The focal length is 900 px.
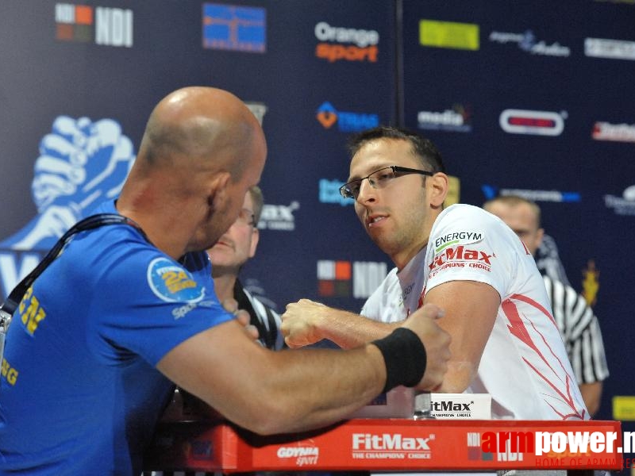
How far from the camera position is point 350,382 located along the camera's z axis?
134 cm

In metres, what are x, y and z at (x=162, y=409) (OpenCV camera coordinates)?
(-0.28, 0.31, 1.61)

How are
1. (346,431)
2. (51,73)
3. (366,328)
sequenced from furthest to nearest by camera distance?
(51,73) > (366,328) > (346,431)

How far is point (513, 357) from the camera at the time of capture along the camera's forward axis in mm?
2137

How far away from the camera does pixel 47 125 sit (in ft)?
13.1

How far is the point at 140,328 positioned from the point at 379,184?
1.43 meters

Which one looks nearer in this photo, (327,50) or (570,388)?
(570,388)

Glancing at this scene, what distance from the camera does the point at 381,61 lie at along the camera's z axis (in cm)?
444

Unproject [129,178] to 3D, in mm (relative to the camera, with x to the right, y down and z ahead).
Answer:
(-329, -104, 1584)

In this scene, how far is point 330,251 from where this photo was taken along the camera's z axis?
4258 mm

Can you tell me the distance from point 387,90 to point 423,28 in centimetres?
38

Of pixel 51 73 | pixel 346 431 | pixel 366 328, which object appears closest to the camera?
pixel 346 431

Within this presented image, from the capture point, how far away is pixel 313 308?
82.5 inches

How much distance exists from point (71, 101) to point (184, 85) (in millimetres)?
517

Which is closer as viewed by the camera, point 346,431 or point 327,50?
point 346,431

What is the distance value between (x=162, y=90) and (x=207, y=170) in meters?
2.74

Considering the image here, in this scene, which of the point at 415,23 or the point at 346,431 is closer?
the point at 346,431

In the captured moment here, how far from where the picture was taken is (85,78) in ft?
13.3

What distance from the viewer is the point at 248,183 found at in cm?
160

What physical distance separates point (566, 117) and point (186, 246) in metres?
3.51

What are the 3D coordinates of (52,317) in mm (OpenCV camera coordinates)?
(-425, 128, 1451)

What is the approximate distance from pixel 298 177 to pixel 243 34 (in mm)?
726

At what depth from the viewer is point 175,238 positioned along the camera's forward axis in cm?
155
